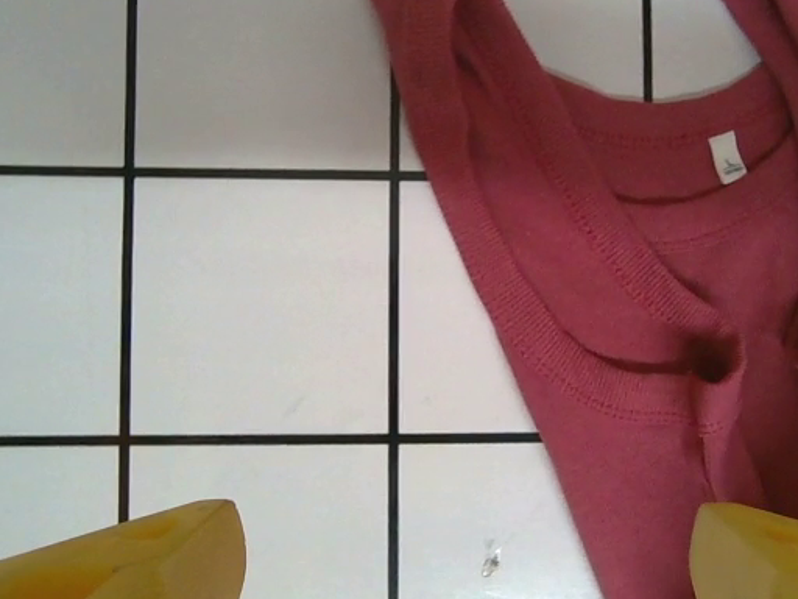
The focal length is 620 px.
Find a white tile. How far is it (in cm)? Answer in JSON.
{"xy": [41, 234], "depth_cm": 22.7}
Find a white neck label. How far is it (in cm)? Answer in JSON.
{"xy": [730, 164], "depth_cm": 24.3}
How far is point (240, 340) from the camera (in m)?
0.231
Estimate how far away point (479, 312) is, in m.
0.237
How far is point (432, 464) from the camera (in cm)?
23.4
